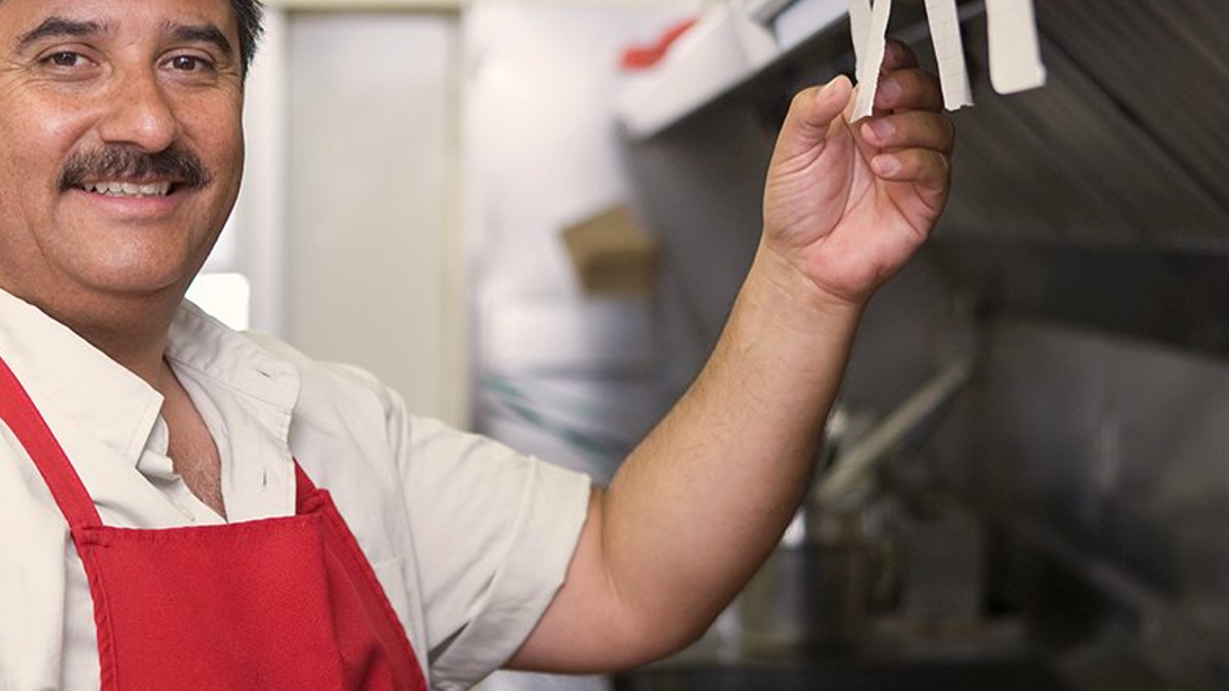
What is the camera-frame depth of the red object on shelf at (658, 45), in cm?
324.8
